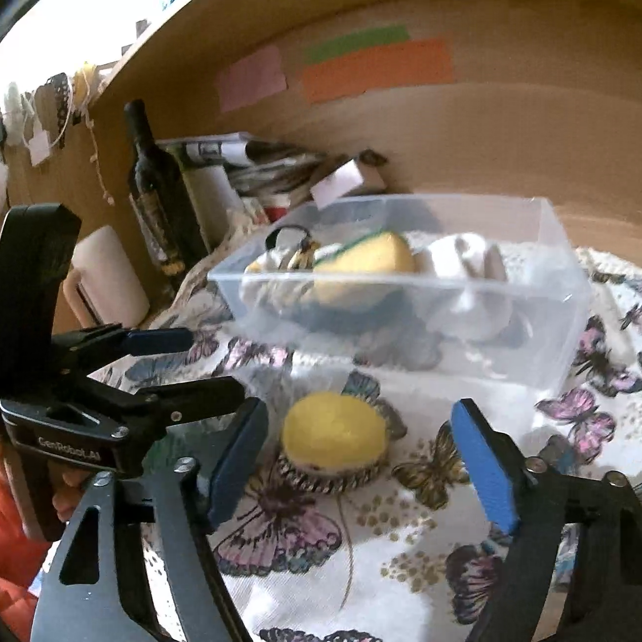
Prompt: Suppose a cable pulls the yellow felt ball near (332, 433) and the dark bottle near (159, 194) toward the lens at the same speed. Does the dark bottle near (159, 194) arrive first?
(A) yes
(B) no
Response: (B) no

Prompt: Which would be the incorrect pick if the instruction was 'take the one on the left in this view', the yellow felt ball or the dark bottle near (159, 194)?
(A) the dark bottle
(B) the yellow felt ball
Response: (B) the yellow felt ball

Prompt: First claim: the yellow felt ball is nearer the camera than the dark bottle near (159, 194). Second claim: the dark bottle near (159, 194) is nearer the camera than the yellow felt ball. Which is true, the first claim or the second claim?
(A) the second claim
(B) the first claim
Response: (B) the first claim

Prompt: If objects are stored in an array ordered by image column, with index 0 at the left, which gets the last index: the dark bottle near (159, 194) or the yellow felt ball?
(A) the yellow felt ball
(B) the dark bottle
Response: (A) the yellow felt ball

